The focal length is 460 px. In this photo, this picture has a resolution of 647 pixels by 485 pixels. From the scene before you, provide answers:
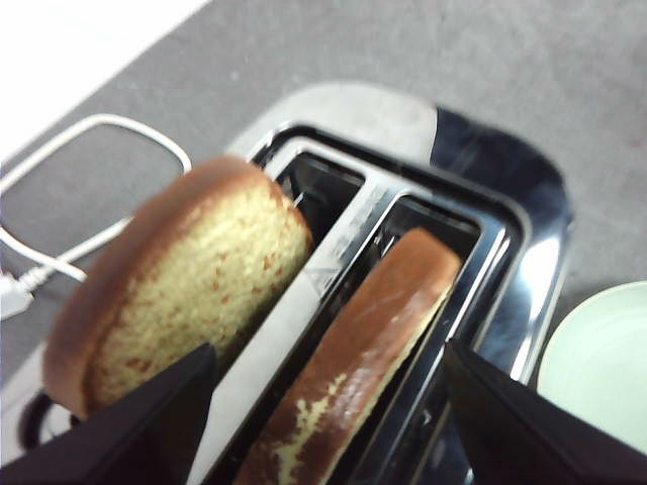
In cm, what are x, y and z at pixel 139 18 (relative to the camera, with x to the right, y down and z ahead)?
(-22.8, -26.7, 54.7)

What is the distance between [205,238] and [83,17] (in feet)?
1.55

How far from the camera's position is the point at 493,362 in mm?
153

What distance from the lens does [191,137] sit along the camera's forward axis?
1.585ft

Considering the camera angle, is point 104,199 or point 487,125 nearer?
point 487,125

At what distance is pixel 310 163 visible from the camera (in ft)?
0.69

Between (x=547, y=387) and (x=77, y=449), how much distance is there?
11.92 inches

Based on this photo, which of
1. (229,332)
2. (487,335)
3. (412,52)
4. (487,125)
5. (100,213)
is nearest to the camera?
(487,335)

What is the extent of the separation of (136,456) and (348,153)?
15.3 centimetres

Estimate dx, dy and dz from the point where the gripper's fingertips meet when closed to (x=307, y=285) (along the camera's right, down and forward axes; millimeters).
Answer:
(-10, -13, 55)

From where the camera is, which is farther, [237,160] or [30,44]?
[30,44]

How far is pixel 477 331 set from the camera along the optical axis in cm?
15.9

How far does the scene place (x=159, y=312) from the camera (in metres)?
0.14

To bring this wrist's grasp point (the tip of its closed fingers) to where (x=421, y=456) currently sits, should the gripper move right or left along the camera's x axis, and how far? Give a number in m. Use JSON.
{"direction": "right", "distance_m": 0.026}

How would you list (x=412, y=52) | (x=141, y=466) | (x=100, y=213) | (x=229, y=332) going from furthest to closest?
(x=412, y=52) → (x=100, y=213) → (x=229, y=332) → (x=141, y=466)

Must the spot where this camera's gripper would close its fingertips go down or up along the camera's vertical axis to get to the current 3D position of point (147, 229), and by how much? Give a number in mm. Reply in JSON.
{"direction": "up", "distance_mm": 34}

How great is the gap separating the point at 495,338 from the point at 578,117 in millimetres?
383

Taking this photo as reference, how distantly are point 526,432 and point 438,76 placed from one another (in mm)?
481

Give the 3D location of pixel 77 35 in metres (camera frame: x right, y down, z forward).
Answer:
(-0.273, -0.223, 0.495)

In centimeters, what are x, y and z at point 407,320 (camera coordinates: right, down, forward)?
(2.0, 2.1, 12.1)

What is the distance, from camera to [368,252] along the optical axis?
18.6 cm

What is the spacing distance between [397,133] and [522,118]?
306mm

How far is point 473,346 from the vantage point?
0.514ft

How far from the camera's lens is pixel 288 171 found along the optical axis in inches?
8.31

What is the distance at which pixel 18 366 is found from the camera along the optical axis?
364mm

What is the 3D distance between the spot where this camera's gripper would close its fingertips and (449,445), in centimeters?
5.1

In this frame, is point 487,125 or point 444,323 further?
point 487,125
